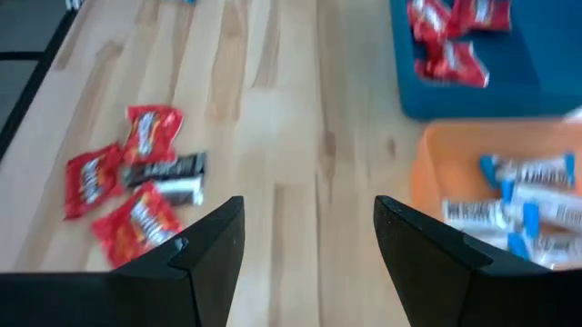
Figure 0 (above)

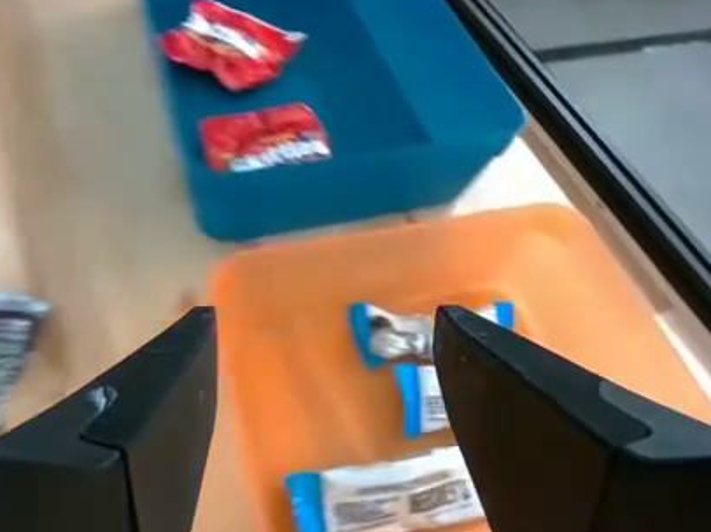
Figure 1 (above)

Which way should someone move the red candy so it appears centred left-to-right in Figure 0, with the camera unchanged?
Right
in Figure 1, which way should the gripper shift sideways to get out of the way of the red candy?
Right
